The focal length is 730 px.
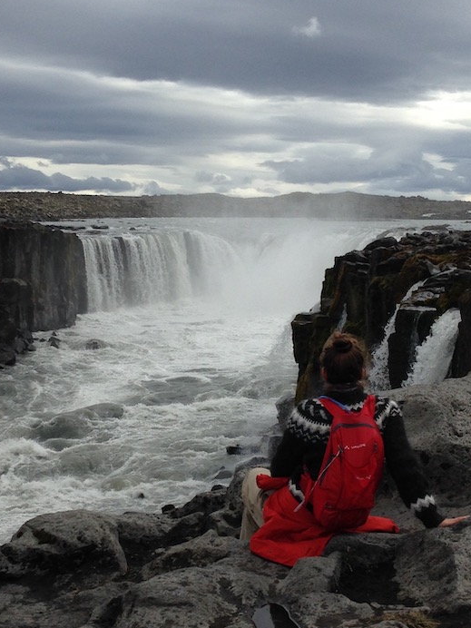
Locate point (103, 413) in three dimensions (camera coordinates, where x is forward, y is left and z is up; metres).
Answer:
(22.40, 4.04, -3.03)

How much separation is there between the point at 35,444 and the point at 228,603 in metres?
15.7

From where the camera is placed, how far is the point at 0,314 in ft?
106

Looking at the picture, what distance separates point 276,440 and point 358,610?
13309 millimetres

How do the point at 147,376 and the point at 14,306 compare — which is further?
the point at 14,306

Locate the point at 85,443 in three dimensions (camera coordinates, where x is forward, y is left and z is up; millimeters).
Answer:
(19787, 4033, -3484)

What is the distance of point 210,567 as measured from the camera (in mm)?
5667

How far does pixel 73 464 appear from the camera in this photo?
18159mm

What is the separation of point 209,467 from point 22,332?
60.3ft

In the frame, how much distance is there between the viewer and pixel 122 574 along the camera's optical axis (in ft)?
26.0

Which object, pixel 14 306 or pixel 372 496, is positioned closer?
pixel 372 496

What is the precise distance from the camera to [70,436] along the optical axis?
20.6m

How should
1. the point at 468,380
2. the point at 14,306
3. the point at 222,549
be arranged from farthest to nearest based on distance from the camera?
1. the point at 14,306
2. the point at 468,380
3. the point at 222,549

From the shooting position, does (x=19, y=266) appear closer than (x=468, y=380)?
No

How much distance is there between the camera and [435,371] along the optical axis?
1526cm

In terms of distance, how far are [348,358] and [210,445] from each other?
14.6 metres

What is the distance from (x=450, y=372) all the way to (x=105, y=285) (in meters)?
31.0

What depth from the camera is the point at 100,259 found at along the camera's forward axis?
4328 cm

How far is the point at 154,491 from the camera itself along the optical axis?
53.1ft

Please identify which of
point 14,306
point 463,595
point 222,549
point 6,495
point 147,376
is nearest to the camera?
point 463,595

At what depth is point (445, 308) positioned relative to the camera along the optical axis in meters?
15.8

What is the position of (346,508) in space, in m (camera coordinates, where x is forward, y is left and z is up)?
(5.23, -0.79, -1.39)

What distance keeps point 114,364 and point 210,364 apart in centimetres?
390
